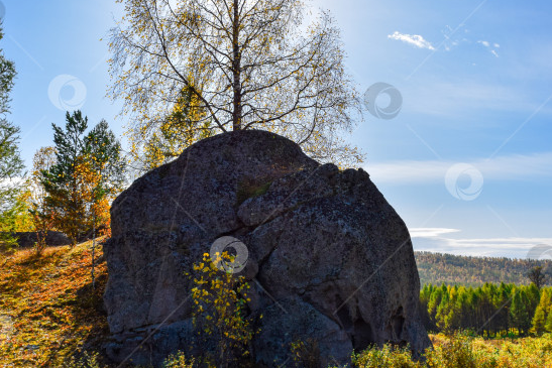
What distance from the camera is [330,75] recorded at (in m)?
15.9

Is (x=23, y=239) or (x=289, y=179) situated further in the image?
(x=23, y=239)

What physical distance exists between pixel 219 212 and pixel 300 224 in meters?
2.22

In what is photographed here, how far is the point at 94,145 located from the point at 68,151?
207 cm

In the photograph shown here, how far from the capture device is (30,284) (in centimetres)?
1471

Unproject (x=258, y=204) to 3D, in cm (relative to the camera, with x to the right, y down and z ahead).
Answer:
(-40, 48, 993)

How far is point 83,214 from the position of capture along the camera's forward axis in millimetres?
24757

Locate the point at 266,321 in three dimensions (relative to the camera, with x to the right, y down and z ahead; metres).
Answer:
(-0.19, 2.89, 8.71)

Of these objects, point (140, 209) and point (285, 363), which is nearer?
point (285, 363)

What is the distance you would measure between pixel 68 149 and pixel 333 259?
29.5 metres

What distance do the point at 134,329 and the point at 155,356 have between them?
94 centimetres

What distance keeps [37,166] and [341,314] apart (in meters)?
35.5

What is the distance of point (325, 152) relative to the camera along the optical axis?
639 inches

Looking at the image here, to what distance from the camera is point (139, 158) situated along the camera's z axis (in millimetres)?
15589

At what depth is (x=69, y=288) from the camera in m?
13.6

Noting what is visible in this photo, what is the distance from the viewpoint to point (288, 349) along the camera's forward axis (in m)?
8.21

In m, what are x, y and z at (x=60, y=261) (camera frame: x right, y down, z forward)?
(-8.83, 3.18, 17.21)

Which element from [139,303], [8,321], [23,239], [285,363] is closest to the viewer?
[285,363]

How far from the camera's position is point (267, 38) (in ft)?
52.5

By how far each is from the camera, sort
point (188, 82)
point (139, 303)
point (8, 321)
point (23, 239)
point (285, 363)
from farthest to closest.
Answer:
1. point (23, 239)
2. point (188, 82)
3. point (8, 321)
4. point (139, 303)
5. point (285, 363)

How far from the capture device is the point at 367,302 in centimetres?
875

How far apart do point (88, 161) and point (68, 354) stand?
12.0 metres

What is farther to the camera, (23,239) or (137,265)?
(23,239)
